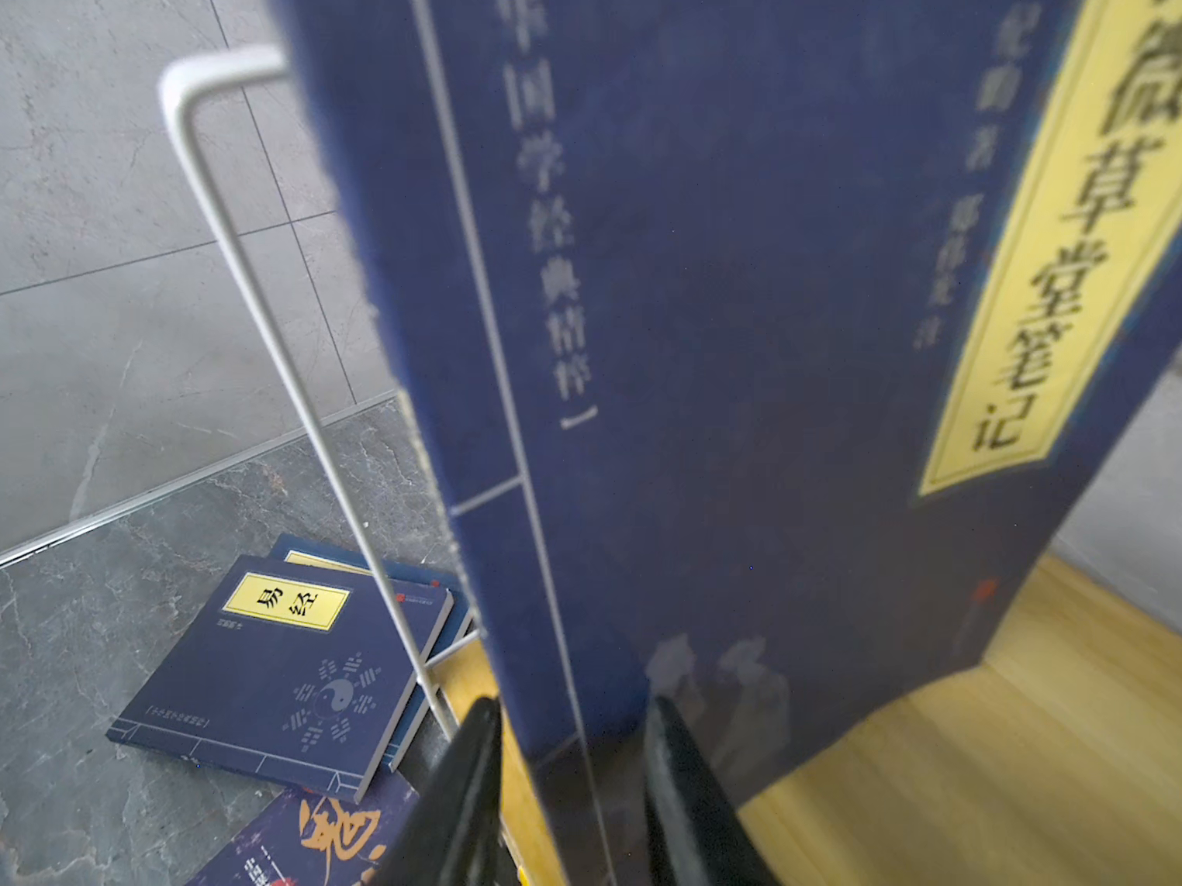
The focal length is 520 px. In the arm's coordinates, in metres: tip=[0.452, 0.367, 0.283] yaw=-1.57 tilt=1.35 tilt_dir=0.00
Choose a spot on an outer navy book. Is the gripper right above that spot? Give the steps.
Outer navy book: at (803, 238)
Spot straight below the gripper: (580, 719)
Offset right in the picture ≈ 0.027 m
Offset up in the picture ≈ 0.023 m
Picture right, in the arm's axes = (cos(yaw), sin(yaw)) = (cos(-1.57), sin(-1.57)) = (0.001, -1.000)
Picture up, in the arm's axes = (-sin(yaw), cos(yaw)) = (1.000, 0.001)
Move = offset right × picture right + offset up × picture up = 0.027 × (0.001, -1.000) + 0.023 × (1.000, 0.001) = (0.023, -0.027) m
Target = tip + move = (0.452, 0.367) + (0.023, -0.027) = (0.475, 0.340) m
Distance to move = √(0.023² + (-0.027)²) = 0.035 m
Lined up (within 0.02 m)? 0.035 ≥ 0.02, so no
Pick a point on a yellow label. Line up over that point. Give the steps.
Yellow label: at (276, 600)
Spot straight below the gripper: (580, 719)
Offset right in the picture ≈ -0.229 m
Offset up in the picture ≈ 0.180 m
Picture right, in the arm's axes = (cos(yaw), sin(yaw)) = (cos(-1.57), sin(-1.57)) = (0.001, -1.000)
Picture up, in the arm's axes = (-sin(yaw), cos(yaw)) = (1.000, 0.001)
Move = offset right × picture right + offset up × picture up = -0.229 × (0.001, -1.000) + 0.180 × (1.000, 0.001) = (0.180, 0.229) m
Target = tip + move = (0.452, 0.367) + (0.180, 0.229) = (0.632, 0.596) m
Distance to move = √(0.180² + 0.229²) = 0.291 m
Lined up already (within 0.02 m)? 0.291 ≥ 0.02, so no
